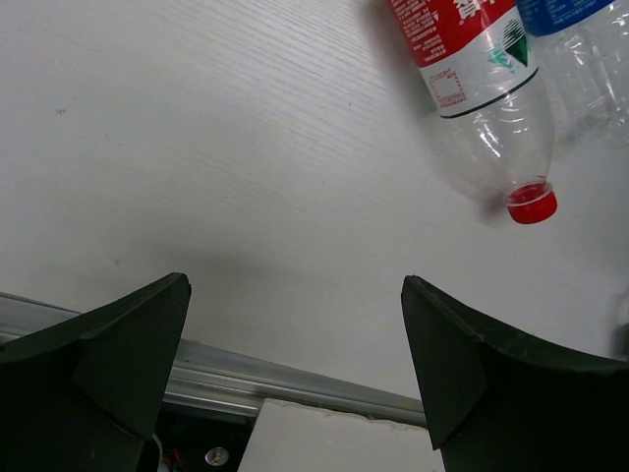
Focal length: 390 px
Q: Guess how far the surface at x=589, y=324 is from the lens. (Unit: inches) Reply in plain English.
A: Close to 14.5 inches.
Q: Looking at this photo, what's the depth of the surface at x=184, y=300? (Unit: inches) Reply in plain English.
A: The surface at x=184, y=300 sits about 5.9 inches away.
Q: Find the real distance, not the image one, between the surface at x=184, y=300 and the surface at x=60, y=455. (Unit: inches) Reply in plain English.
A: About 3.0 inches, straight-line.
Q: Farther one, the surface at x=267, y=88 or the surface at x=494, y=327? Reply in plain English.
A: The farther one is the surface at x=267, y=88.
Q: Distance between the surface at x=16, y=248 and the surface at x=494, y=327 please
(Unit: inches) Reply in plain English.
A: Roughly 11.7 inches in a straight line.
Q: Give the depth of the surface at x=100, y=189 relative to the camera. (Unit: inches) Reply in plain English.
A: The surface at x=100, y=189 sits about 10.2 inches away.
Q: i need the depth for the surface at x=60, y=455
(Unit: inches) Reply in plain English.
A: Depth: 3.0 inches.
